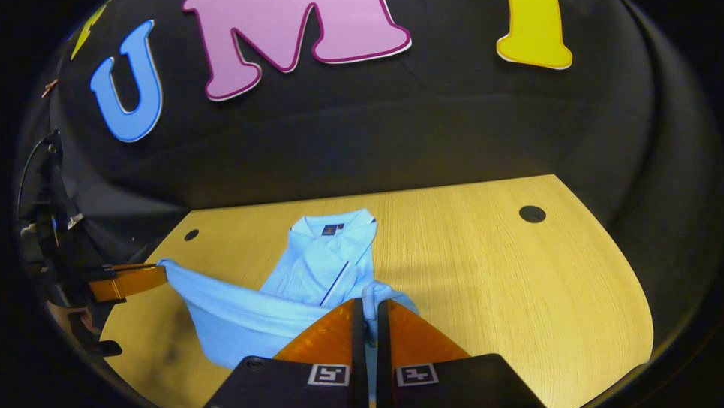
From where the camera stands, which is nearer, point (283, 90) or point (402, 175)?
point (283, 90)

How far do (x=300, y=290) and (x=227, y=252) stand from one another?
23.7 cm

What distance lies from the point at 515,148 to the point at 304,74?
1.421 feet

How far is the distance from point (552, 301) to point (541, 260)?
84mm

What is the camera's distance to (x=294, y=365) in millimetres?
65

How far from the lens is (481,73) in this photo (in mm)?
307

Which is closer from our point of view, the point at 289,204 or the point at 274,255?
the point at 274,255

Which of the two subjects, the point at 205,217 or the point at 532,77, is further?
the point at 205,217

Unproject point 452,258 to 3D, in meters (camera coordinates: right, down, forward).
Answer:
(0.135, 0.094, 0.334)

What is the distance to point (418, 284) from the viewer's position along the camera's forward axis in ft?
1.01

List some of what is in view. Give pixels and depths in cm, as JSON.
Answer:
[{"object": "shirt", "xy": [325, 271], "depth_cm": 34.4}, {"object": "table", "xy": [524, 294], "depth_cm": 24.2}]

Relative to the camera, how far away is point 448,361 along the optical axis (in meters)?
0.07

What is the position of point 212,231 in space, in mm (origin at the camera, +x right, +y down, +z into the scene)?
(-386, 83, 531)

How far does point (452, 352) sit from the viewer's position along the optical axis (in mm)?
78

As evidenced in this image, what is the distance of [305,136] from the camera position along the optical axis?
1.365ft

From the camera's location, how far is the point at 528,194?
0.42m

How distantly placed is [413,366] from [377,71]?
1.293 feet

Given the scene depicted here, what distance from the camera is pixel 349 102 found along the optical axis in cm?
36.4
